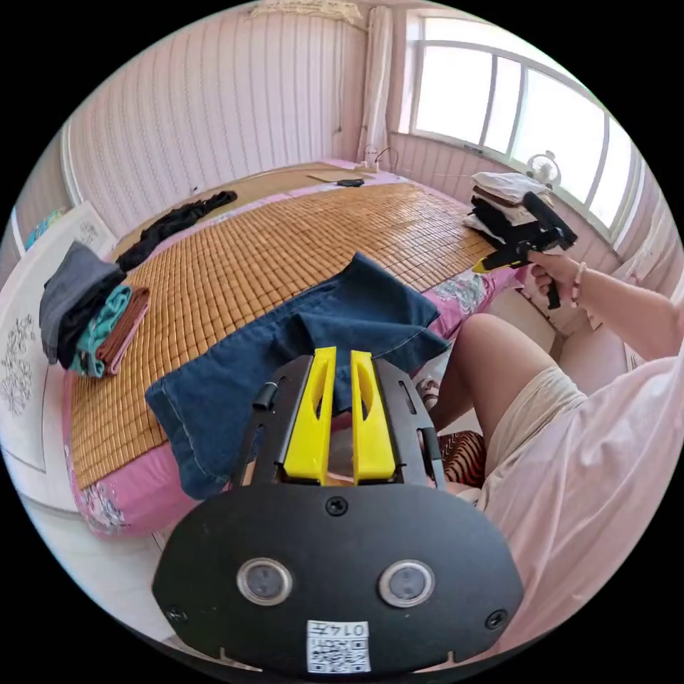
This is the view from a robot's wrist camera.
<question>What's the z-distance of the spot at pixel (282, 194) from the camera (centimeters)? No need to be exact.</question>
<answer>Maybe 92 centimeters.</answer>
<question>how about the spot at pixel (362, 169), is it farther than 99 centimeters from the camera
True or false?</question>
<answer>true</answer>
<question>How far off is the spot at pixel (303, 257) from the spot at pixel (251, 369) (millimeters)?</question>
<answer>The distance is about 392 millimeters.</answer>
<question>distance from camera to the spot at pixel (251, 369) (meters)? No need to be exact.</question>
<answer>0.35 meters.</answer>
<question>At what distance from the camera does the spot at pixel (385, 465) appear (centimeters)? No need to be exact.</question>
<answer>The camera is 6 centimeters from the spot at pixel (385, 465).</answer>
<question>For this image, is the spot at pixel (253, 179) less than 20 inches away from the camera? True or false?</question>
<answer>false</answer>
